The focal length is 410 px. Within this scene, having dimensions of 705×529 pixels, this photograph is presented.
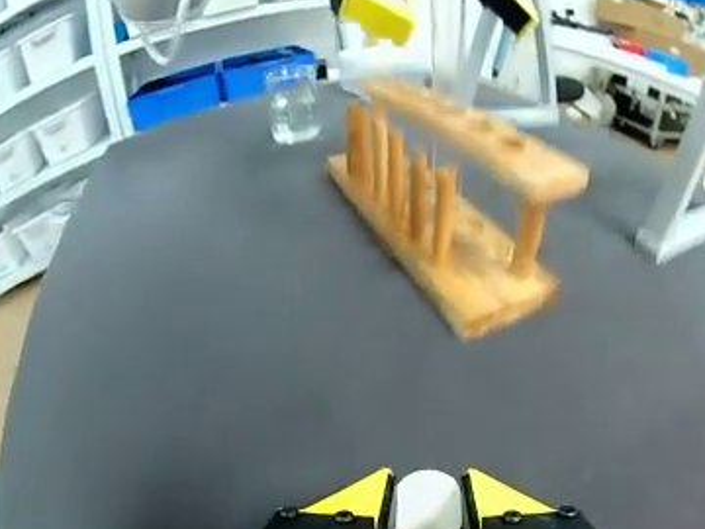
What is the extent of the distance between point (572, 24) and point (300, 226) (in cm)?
238.9

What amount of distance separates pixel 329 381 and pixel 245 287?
3.94 inches

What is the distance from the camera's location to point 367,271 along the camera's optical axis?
0.265 metres

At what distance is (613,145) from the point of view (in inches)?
17.12

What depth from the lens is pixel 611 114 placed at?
8.452 ft

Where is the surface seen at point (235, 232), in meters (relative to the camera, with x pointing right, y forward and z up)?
(-0.094, 0.325, 0.028)

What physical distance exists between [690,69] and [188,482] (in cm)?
356.6

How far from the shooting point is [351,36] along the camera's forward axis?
2.106m

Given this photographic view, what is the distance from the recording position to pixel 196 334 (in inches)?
9.35

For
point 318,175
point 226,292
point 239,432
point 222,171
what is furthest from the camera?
point 222,171

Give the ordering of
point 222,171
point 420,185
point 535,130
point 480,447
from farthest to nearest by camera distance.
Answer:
point 535,130
point 222,171
point 420,185
point 480,447

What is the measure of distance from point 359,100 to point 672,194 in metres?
0.489

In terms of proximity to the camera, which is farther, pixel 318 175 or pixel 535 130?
pixel 535 130

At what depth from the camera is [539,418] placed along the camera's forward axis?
165 millimetres

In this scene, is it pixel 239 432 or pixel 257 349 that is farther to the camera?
pixel 257 349

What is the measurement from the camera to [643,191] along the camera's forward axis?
334mm

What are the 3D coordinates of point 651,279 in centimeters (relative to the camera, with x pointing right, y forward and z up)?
(20.3, 23.1, -0.4)

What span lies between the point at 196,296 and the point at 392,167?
15.5 cm

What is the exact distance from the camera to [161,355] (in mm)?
227

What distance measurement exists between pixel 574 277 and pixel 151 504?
10.84 inches

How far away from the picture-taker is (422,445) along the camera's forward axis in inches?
6.48

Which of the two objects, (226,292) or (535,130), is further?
(535,130)

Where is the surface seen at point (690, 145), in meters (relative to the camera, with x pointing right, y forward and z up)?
(0.225, 0.208, 0.094)
